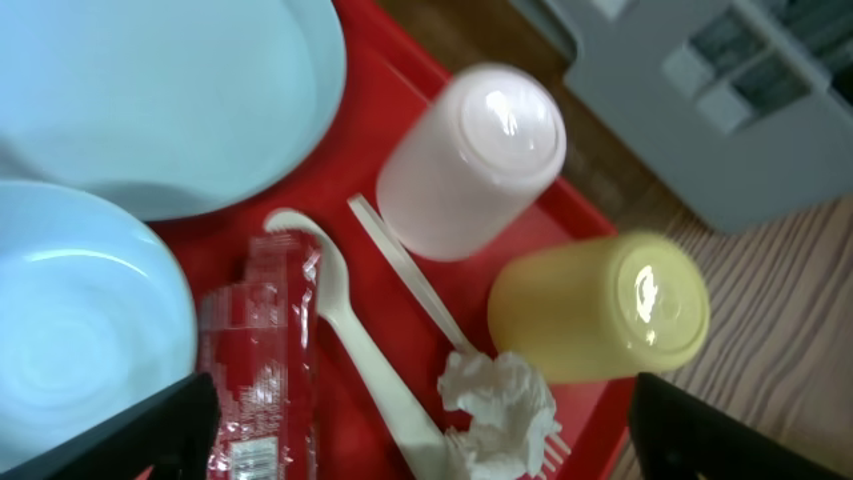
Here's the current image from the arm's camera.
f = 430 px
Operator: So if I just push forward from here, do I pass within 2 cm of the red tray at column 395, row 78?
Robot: no
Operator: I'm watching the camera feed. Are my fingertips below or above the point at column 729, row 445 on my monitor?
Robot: above
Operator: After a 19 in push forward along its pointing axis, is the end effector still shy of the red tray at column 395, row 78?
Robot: no
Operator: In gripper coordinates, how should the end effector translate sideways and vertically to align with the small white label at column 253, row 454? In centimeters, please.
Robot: left 6.6 cm, down 7.3 cm
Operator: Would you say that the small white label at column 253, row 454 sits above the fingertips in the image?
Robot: no
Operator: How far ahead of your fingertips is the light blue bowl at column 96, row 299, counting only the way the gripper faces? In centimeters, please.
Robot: 8.1 cm
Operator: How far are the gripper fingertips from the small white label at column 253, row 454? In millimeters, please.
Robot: 107 mm
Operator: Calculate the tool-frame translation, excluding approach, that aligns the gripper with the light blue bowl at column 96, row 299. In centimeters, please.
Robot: left 14.0 cm, down 3.0 cm
